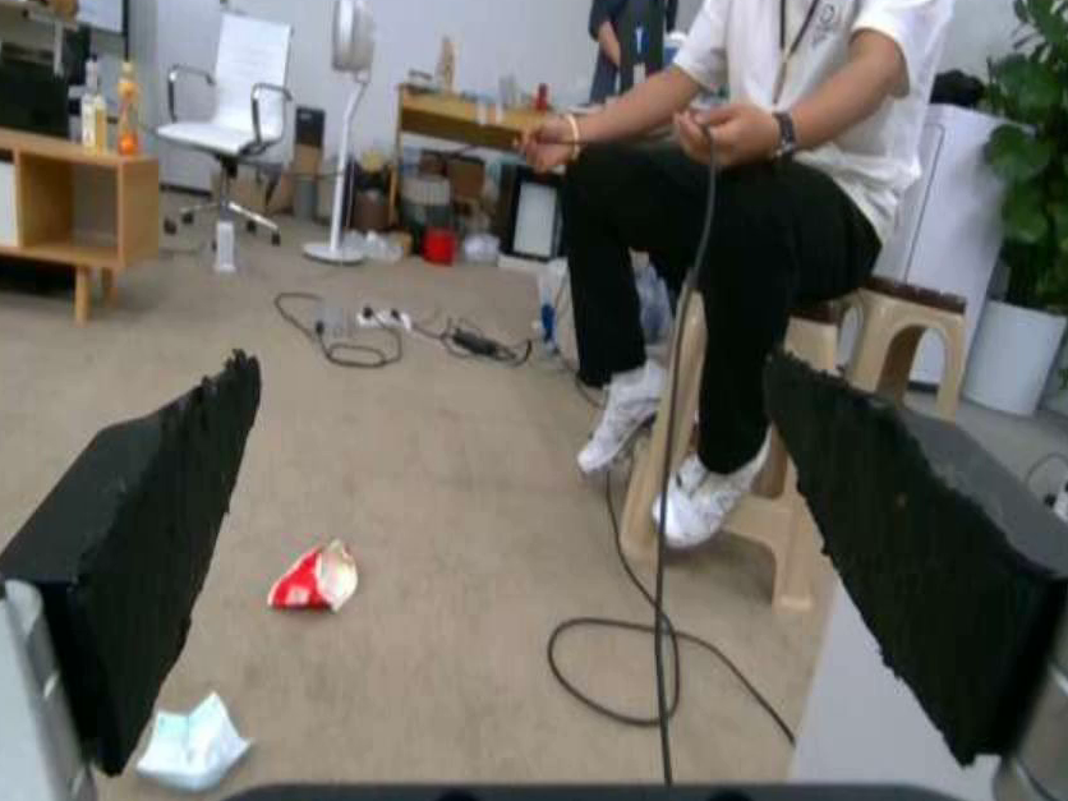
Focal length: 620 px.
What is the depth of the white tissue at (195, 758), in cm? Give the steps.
Actual size ≈ 10.8 cm
Edges: (163, 712), (214, 785)
Size in the image = √((214 - 163)² + (785 - 712)²) = 89 px
Distance = focal length · actual size / size in the image = 620 · 10.8 / 89 = 75.2 cm
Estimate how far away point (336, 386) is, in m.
1.827
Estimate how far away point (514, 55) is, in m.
4.691
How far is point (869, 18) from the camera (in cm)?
100.0
